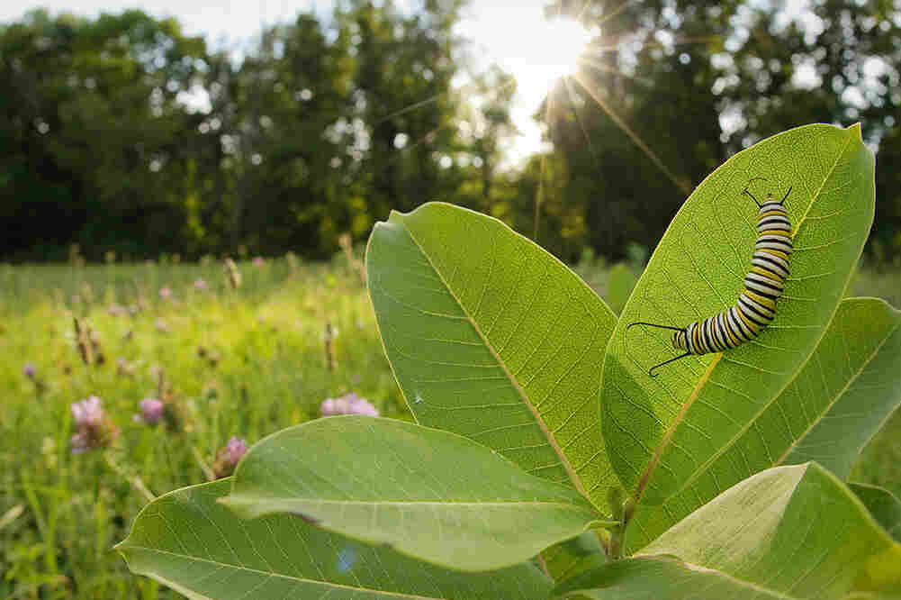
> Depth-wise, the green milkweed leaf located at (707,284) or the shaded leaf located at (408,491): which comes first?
the shaded leaf
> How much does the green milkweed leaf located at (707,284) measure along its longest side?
10.9 cm
